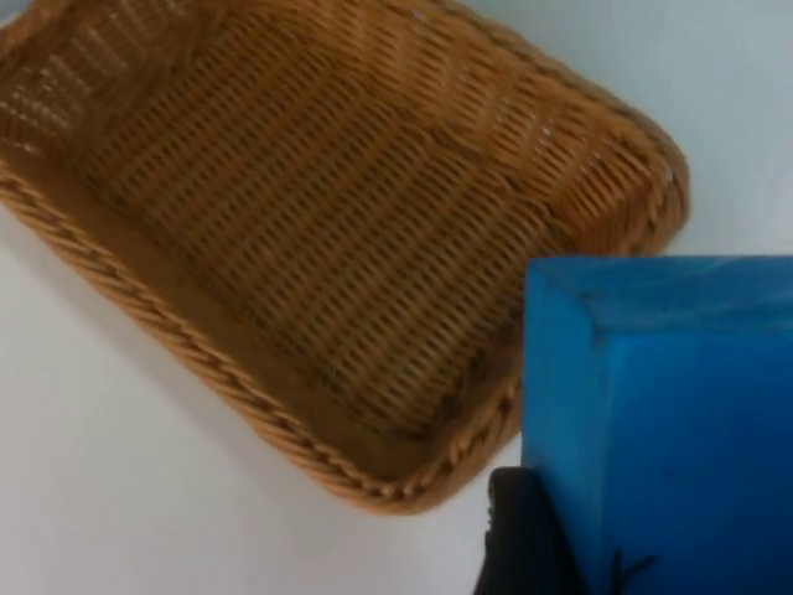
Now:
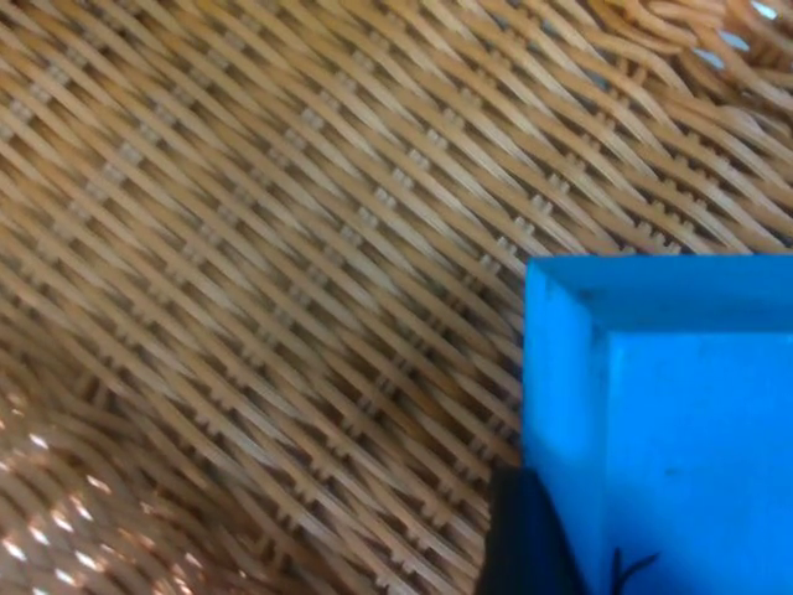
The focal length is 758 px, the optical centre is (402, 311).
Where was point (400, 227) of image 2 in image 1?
[316, 194]
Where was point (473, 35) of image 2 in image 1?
[353, 122]
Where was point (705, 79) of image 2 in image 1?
[444, 140]
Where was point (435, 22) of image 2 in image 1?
[337, 117]
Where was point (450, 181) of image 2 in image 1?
[338, 177]
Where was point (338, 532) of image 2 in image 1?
[279, 308]
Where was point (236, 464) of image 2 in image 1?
[239, 282]
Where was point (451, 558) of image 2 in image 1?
[325, 318]
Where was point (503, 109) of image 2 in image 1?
[362, 150]
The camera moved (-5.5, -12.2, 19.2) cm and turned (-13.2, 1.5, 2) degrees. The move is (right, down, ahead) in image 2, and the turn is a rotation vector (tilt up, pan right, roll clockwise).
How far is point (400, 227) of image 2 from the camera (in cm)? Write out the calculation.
In image 1: (316, 194)
Lens distortion: small
With the camera's turn undone = (316, 194) rotated by (13.2, -1.5, -2) degrees = (282, 8)
Disparity in y = 8 - 227 = -219 px
Pixels from centre = 8 - 311 = -303 px
Depth = (focal length * move down - pixels from centre * move ahead) / disparity = (758 * (-12.2) - (-303) * 19.2) / (-219) = (-9247.6 - (-5817.6)) / (-219) = -3430 / (-219) = 15.7 cm
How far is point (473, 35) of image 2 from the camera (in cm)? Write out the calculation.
In image 1: (353, 122)
Lens distortion: small
With the camera's turn undone = (353, 122) rotated by (13.2, -1.5, -2) degrees = (317, -77)
Disparity in x = 317 - 473 = -156 px
Pixels from centre = 317 - 402 = -85 px
Depth = (focal length * move right - pixels from centre * move ahead) / disparity = (758 * (-5.5) - (-85) * 19.2) / (-156) = (-4169 - (-1632)) / (-156) = -2537 / (-156) = 16.3 cm
